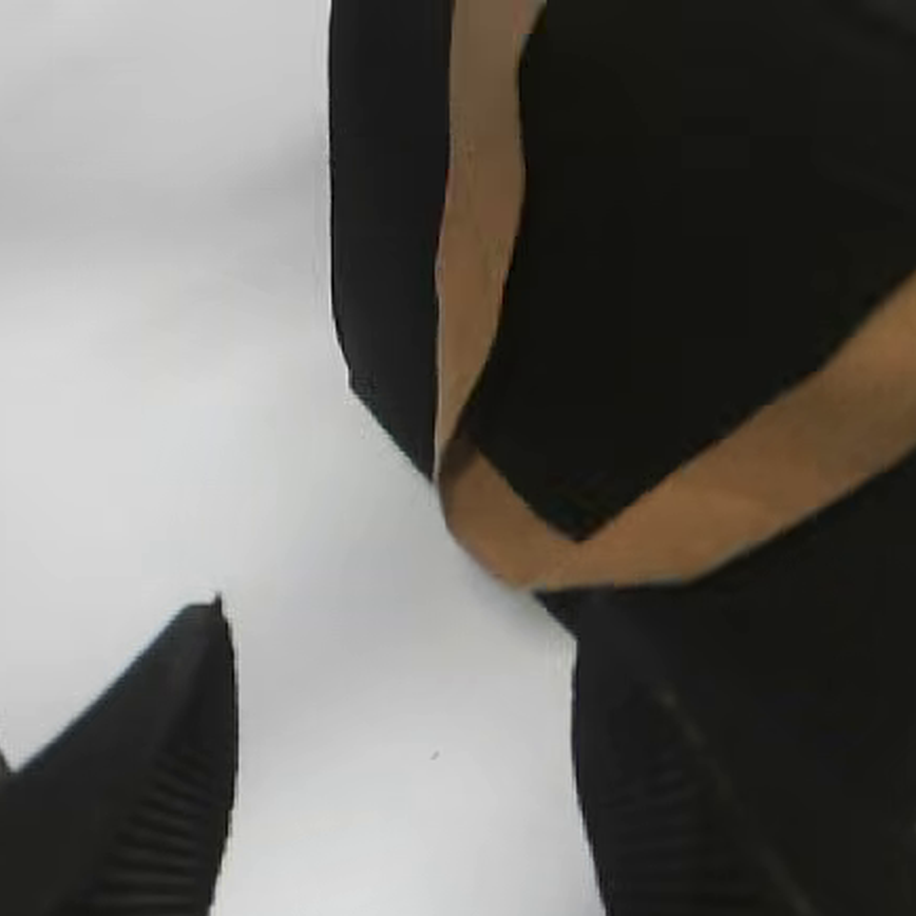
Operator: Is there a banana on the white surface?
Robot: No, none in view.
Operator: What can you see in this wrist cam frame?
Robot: Two dark ridged gripper fingers, a black item with tan strips, and a white surface.
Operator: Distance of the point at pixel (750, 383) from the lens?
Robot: 0.229m
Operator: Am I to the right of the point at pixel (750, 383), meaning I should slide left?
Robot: No
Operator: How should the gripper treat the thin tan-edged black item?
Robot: Gently, pinching near an edge.
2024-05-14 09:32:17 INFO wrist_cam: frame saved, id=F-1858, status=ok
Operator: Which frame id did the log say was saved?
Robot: The saved frame id is F-1858.
